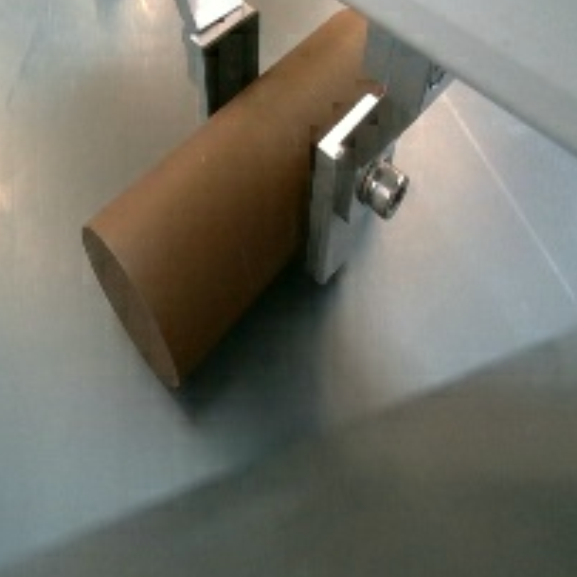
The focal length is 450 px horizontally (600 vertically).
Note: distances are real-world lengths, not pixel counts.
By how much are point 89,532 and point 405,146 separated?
5.87 inches

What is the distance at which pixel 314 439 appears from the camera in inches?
4.94

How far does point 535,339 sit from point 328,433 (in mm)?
72

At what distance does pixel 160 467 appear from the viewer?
119 millimetres

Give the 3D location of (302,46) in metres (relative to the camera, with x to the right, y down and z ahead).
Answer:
(0.005, -0.062, 0.152)

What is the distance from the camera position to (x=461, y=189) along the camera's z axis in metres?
0.171

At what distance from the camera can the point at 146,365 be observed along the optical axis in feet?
0.432

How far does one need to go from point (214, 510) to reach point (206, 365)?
0.131 ft

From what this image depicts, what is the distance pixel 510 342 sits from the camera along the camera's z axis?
14.4 centimetres

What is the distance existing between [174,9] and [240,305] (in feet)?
0.455

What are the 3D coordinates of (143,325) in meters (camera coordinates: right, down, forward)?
(-0.040, 0.008, 0.120)

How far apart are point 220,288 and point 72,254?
0.204ft

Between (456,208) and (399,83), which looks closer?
(399,83)

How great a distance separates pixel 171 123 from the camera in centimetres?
17.7

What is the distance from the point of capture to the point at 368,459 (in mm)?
104

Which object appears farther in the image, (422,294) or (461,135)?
(461,135)

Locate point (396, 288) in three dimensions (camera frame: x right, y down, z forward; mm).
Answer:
(36, 0, 150)

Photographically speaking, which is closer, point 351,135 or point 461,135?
point 351,135

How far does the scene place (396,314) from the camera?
14.6 cm

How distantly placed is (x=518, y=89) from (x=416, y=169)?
11.1 centimetres

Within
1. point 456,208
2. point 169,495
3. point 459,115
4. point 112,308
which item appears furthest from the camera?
point 459,115

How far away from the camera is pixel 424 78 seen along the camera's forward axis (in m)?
0.109

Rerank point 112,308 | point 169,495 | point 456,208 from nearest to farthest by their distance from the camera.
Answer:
point 169,495
point 112,308
point 456,208
